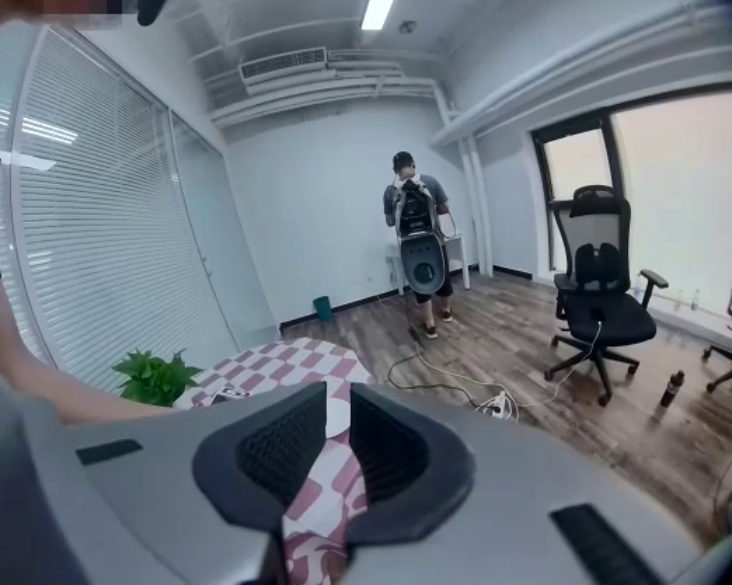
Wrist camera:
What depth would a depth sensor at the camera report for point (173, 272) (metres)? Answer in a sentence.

Its depth is about 0.89 m.

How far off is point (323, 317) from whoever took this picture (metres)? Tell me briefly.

Roughly 2.76 m.

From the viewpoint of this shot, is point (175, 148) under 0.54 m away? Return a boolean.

false

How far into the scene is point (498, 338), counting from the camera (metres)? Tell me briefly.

Estimated at 1.63 m.

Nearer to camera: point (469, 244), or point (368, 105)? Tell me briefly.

Should be point (368, 105).

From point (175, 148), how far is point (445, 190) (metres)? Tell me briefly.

Approximately 3.24 m.

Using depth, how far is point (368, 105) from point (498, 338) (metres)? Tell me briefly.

roughly 3.26 m

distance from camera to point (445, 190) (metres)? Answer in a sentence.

It's about 2.91 m away.

